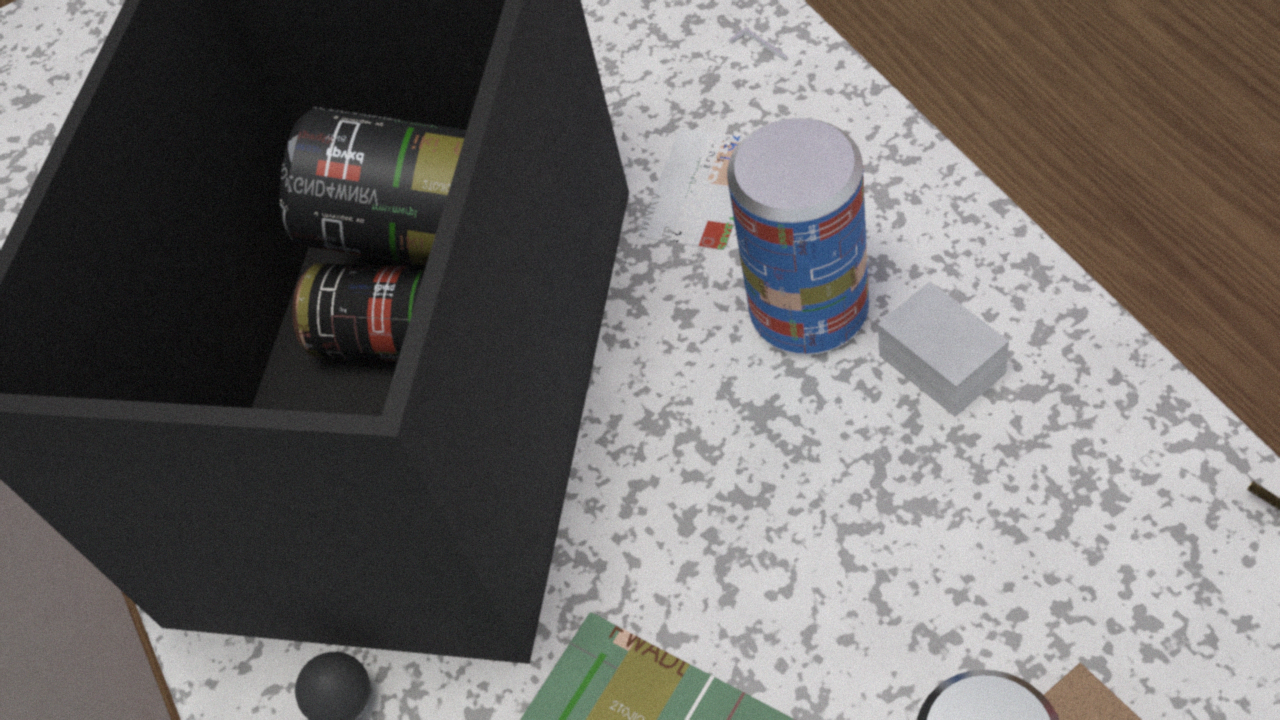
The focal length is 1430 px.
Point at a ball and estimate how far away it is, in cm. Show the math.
Pixel: (332, 687)
Edge pixels: (295, 685), (370, 685)
Apparent size = 370 - 295 = 75 px
True size ~ 3.5 cm
Distance from the camera = focal length * true size / apparent size = 1430 * 3.5 / 75 = 66.7 cm
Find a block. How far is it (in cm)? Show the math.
Pixel: (943, 348)
Edge pixels: (895, 309), (990, 385)
Apparent size = sqrt((990 - 895)**2 + (385 - 309)**2) = 122 px
True size ~ 6.2 cm
Distance from the camera = focal length * true size / apparent size = 1430 * 6.2 / 122 = 72.7 cm
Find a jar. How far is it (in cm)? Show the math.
Pixel: (367, 184)
Edge pixels: (358, 254), (379, 117)
Apparent size = sqrt((379 - 358)**2 + (254 - 117)**2) = 139 px
True size ~ 7.2 cm
Distance from the camera = focal length * true size / apparent size = 1430 * 7.2 / 139 = 74.1 cm
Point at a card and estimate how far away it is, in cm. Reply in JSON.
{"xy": [693, 192], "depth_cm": 85.1}
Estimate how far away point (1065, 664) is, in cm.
65.9
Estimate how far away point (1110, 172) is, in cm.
167.8
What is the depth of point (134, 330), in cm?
69.3
